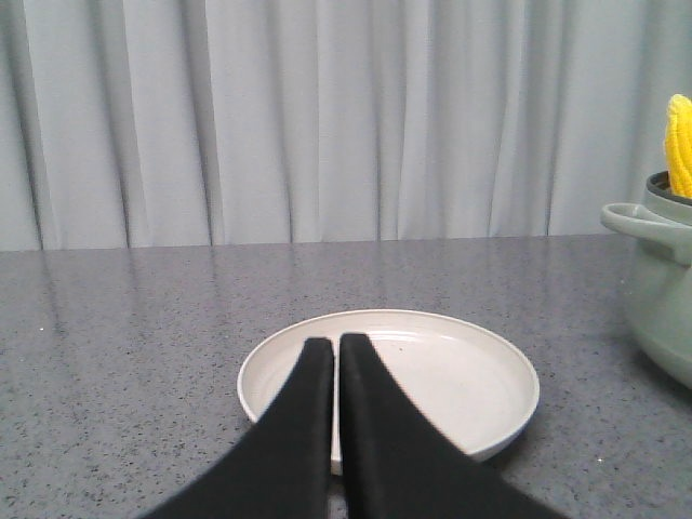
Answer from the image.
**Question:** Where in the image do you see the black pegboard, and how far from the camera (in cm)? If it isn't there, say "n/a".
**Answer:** n/a

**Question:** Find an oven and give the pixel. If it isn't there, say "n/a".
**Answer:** n/a

